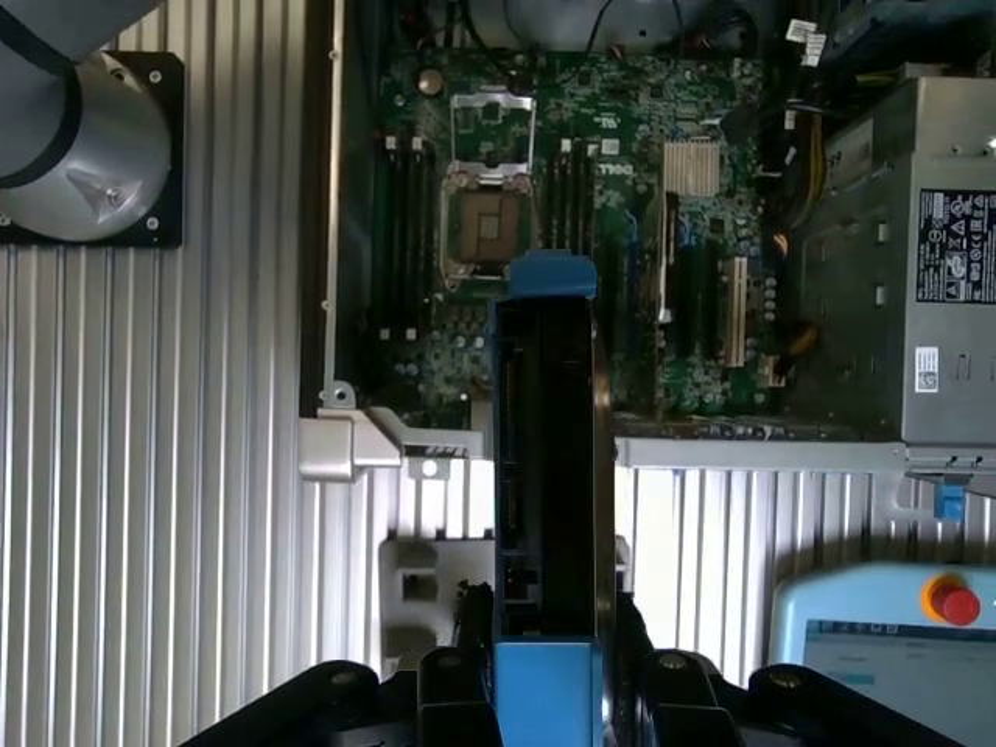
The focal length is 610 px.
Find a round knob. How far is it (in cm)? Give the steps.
Pixel: (953, 599)
Edges: (946, 621), (964, 586)
Apparent size = √((964 - 946)² + (621 - 586)²) = 39 px
True size ≈ 3.0 cm
Depth = focal length · true size / apparent size = 610 · 3.0 / 39 = 46.9 cm
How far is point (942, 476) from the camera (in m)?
0.350
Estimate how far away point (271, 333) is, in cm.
50.2
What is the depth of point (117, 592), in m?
0.504
